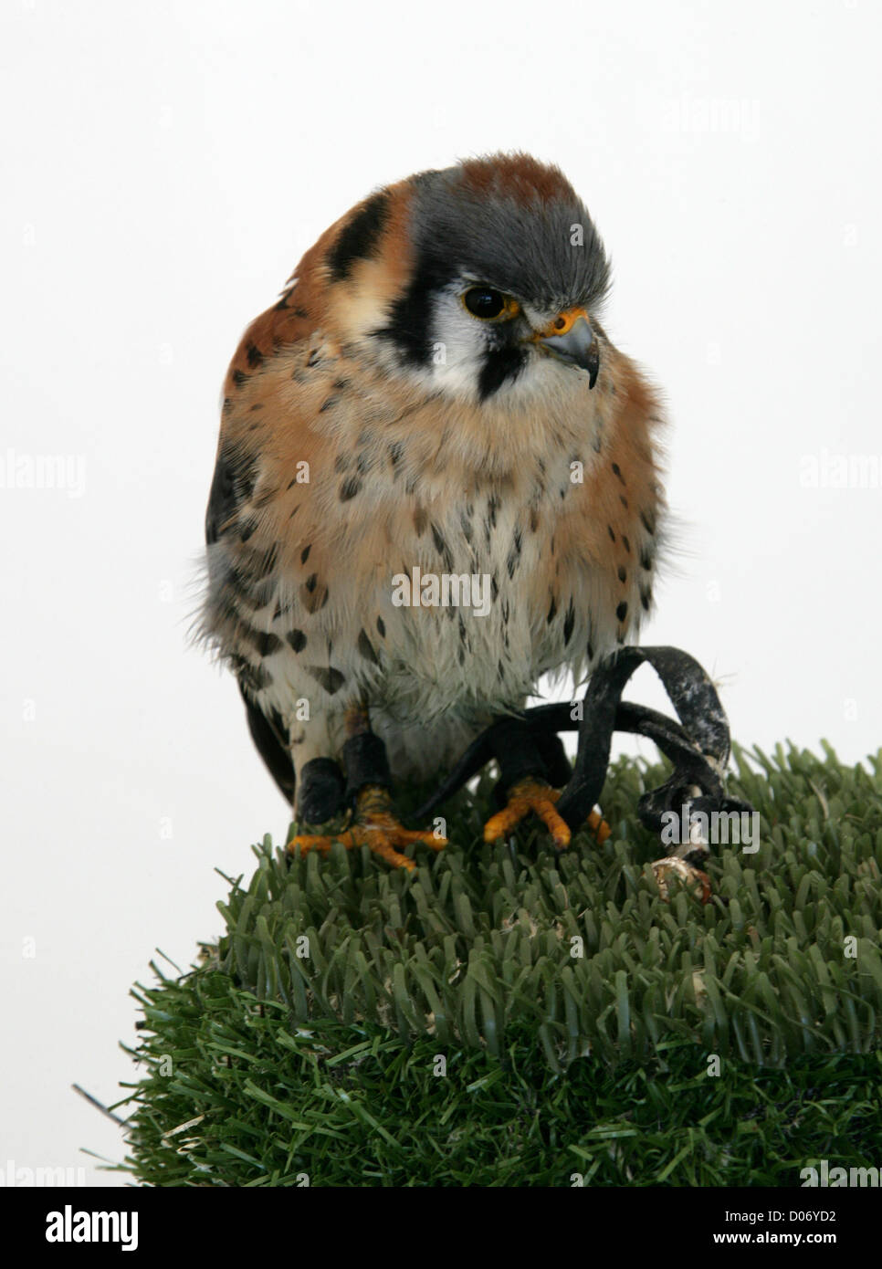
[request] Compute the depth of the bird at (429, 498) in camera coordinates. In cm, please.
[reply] It's about 46.3 cm away.
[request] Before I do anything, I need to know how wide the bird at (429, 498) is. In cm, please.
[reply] Something like 11.1 cm.
